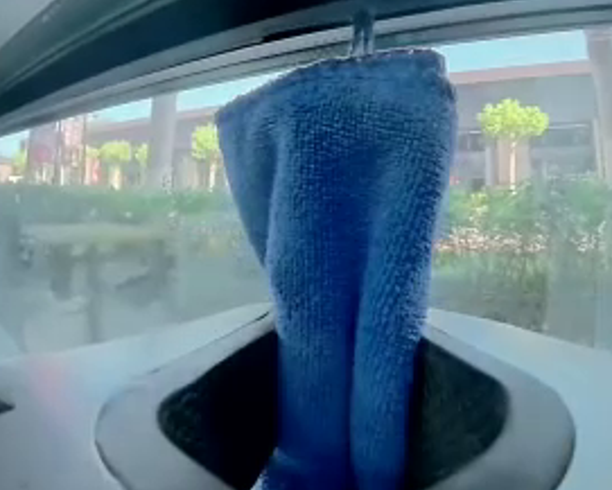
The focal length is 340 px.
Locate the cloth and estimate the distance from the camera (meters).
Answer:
[342, 249], 0.082 meters

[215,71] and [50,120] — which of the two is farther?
[50,120]

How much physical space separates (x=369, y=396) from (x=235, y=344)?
34mm

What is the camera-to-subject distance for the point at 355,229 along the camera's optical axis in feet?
0.266

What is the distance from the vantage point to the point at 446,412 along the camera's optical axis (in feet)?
0.260

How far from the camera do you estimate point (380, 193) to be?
77 millimetres

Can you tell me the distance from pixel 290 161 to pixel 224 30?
10.5 cm

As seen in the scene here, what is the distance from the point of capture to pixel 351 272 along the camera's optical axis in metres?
0.083

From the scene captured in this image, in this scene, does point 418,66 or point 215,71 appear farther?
point 215,71

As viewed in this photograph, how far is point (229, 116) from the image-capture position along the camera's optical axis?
0.093 meters

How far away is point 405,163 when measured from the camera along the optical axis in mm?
74

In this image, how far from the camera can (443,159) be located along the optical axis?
0.245 ft

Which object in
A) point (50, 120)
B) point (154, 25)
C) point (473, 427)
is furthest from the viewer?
point (50, 120)

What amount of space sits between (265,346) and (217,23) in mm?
140

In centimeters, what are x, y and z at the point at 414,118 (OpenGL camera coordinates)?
(2.5, 2.8, -7.2)

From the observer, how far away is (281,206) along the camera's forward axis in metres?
0.084

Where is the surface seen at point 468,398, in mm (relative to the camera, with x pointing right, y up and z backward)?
(34, -35, -72)

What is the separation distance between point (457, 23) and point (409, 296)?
10.8 centimetres
